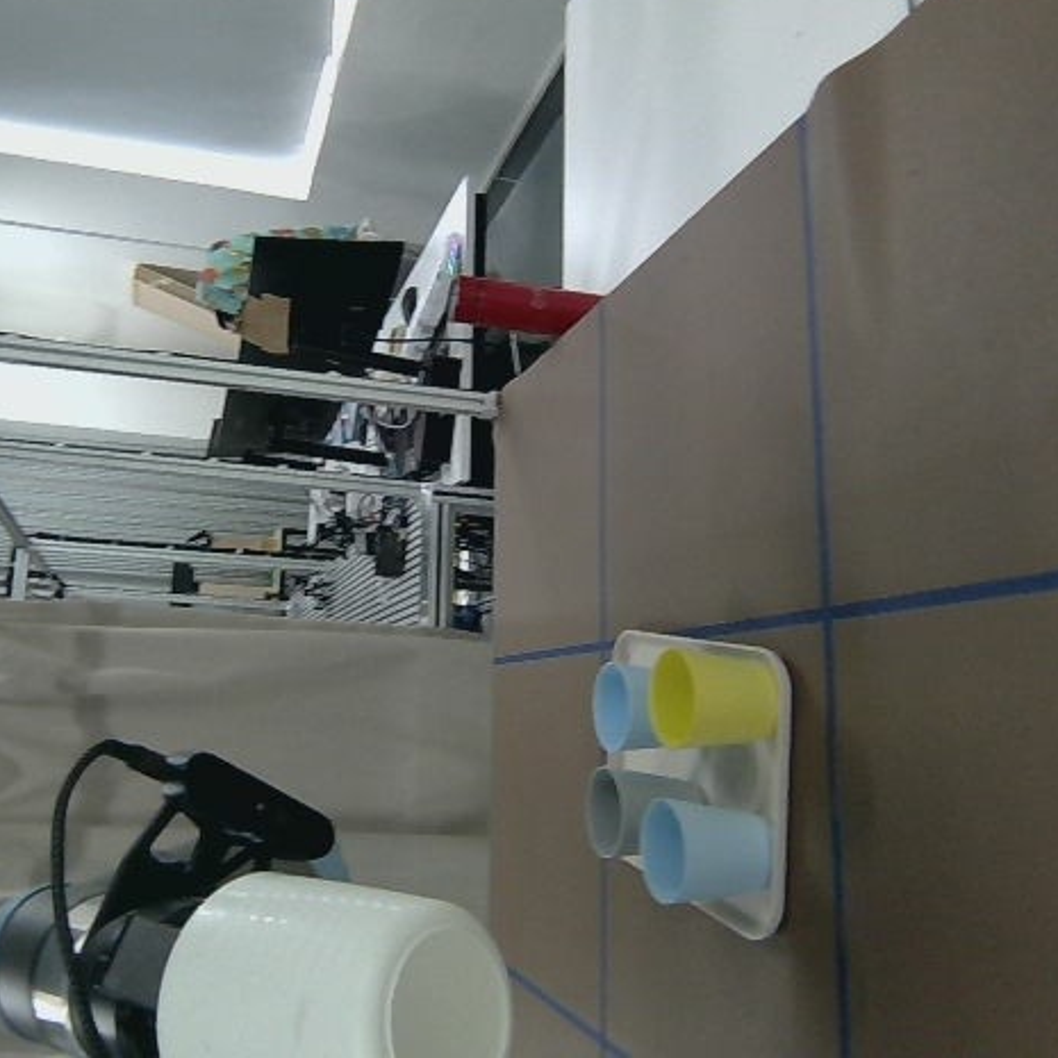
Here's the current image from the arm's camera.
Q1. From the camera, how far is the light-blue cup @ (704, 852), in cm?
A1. ~75.8 cm.

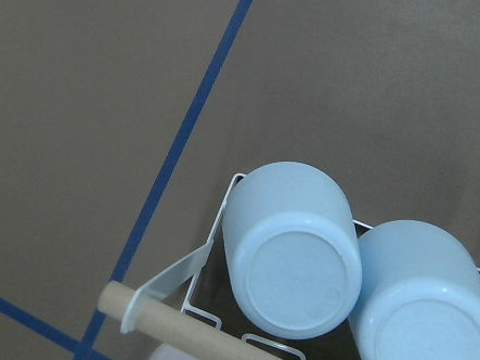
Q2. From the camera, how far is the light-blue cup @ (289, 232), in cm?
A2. ~21.6 cm.

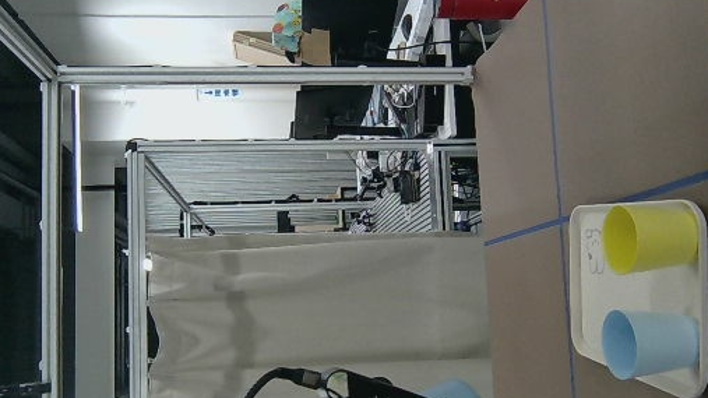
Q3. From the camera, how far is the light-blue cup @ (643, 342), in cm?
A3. ~66.8 cm.

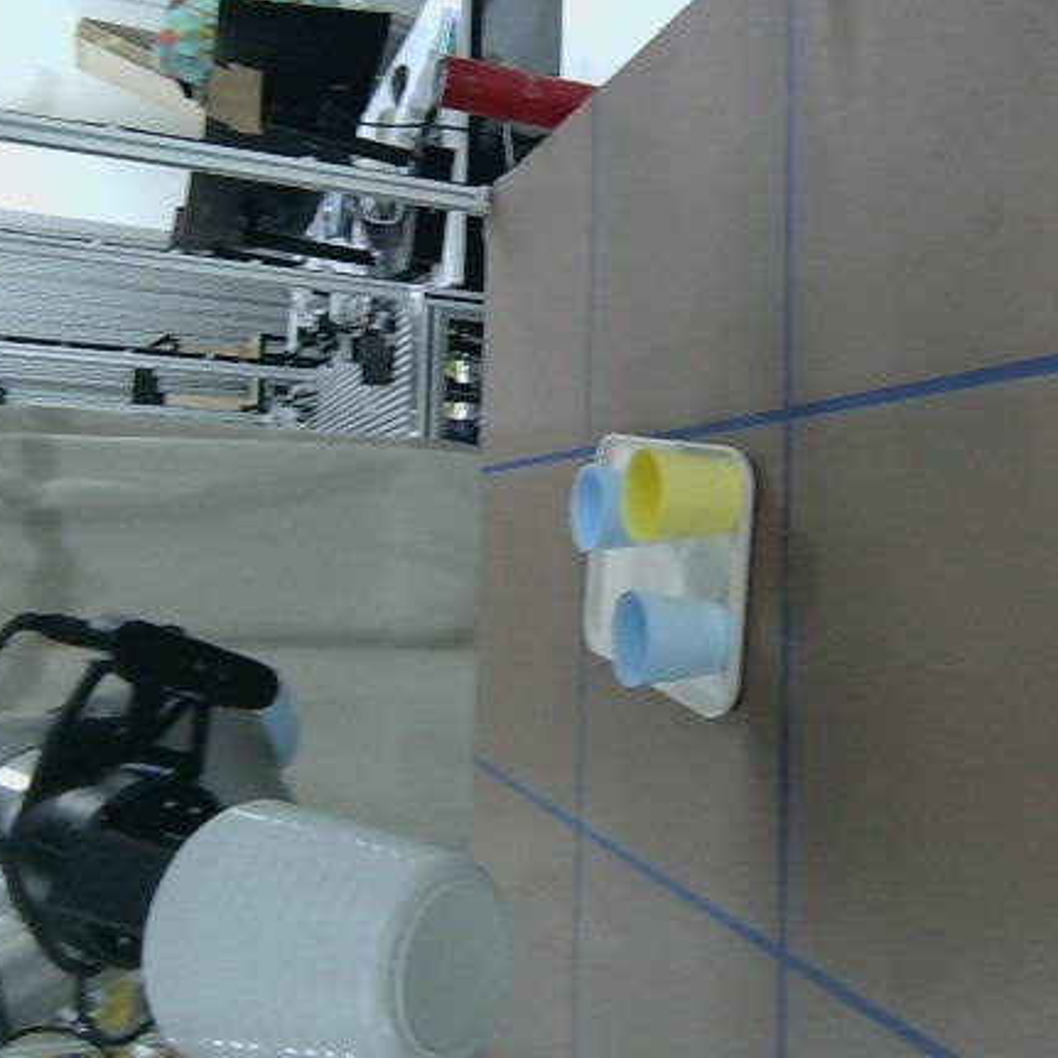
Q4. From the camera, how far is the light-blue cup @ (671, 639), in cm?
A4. ~86.7 cm.

